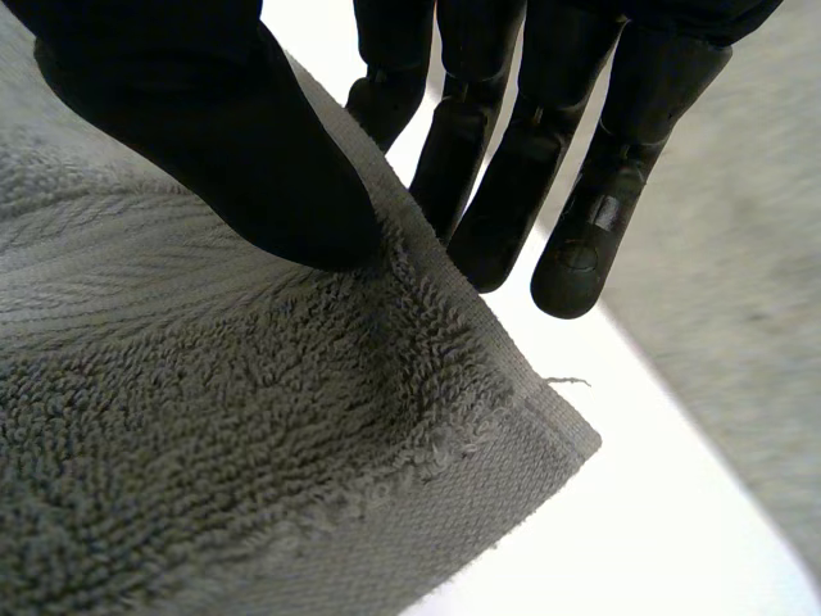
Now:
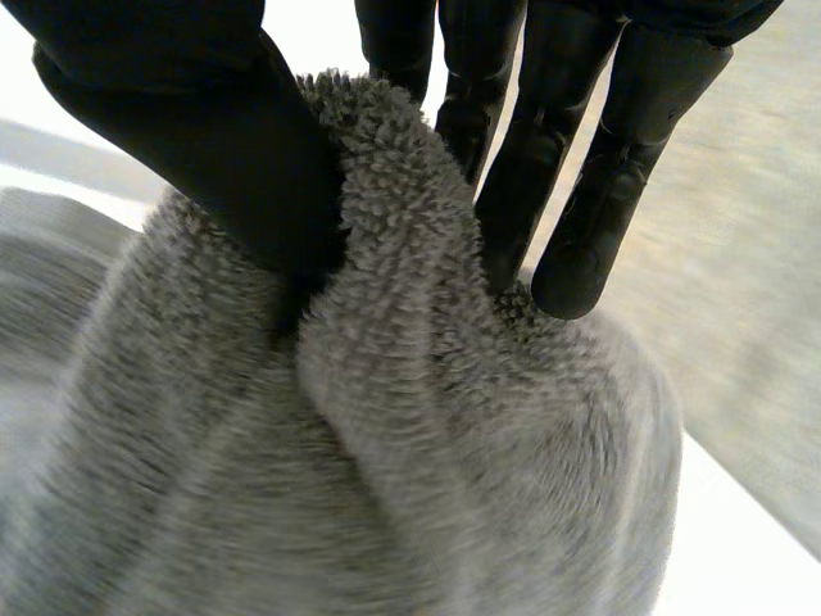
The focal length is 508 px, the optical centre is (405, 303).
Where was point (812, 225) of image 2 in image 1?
out of view
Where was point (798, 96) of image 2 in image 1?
out of view
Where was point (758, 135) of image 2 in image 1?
out of view
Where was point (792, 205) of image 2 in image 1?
out of view
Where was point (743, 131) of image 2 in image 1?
out of view
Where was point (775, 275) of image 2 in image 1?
out of view
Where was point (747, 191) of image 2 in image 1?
out of view
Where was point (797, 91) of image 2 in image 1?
out of view
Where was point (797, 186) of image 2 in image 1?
out of view
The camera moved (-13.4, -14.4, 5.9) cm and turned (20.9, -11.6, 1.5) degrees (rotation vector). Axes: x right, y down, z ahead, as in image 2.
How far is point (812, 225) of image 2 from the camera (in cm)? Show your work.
Same point in image 1: out of view, so can't triangulate
Depth: about 50.2 cm
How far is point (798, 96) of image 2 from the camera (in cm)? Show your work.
Same point in image 1: out of view, so can't triangulate
Depth: about 52.1 cm
